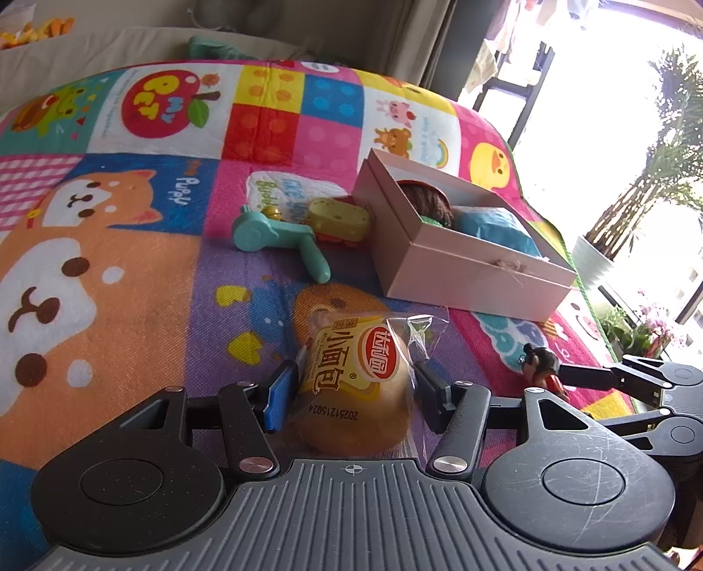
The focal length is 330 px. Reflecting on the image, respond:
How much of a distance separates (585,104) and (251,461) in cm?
277.5

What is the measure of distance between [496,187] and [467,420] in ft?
2.049

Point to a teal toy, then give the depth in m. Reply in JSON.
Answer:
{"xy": [273, 237], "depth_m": 0.244}

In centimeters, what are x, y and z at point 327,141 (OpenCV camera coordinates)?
(-3.8, -21.8, 44.3)

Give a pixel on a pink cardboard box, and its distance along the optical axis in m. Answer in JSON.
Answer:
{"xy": [462, 268], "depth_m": 0.247}

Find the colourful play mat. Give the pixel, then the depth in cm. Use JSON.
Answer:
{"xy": [110, 272], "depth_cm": 17.6}

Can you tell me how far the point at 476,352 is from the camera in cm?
24.2

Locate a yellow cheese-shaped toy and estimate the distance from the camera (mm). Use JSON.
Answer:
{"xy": [338, 218], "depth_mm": 285}

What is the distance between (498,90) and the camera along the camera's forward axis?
2.419m

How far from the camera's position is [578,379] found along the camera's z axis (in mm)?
201

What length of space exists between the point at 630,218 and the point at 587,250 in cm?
34.6

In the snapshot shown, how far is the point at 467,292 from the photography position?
0.867ft

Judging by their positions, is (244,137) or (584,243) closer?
(244,137)

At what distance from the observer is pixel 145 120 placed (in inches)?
13.07

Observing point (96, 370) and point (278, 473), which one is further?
point (96, 370)

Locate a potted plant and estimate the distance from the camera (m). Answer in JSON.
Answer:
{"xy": [593, 259], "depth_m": 1.417}

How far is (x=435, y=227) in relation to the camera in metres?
0.223

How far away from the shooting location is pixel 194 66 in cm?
36.8

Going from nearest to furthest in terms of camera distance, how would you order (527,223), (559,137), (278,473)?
(278,473) < (527,223) < (559,137)

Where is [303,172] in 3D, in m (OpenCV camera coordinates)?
(-0.068, -0.158, 0.415)

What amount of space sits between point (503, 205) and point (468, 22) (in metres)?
0.900

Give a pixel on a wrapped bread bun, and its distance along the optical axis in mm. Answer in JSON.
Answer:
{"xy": [352, 409], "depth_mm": 112}

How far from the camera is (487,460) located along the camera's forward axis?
161 mm
